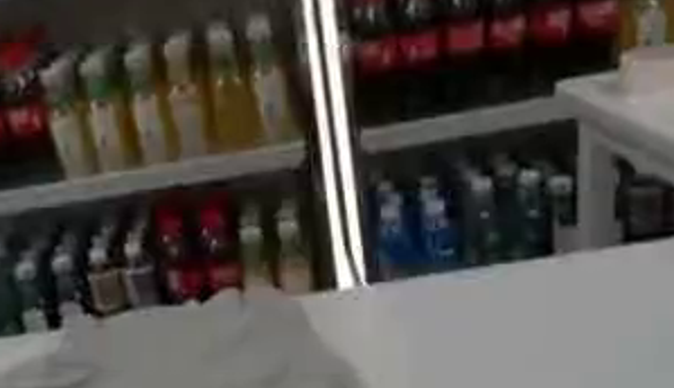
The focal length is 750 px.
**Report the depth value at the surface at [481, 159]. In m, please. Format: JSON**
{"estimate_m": 1.51}

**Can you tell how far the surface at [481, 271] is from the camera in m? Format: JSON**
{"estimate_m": 0.59}

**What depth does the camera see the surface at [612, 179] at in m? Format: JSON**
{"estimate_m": 1.19}

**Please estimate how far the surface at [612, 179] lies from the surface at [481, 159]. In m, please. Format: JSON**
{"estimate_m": 0.35}

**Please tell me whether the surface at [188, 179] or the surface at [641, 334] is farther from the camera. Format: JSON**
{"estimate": "surface at [188, 179]"}

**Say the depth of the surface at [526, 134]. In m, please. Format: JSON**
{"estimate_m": 1.55}

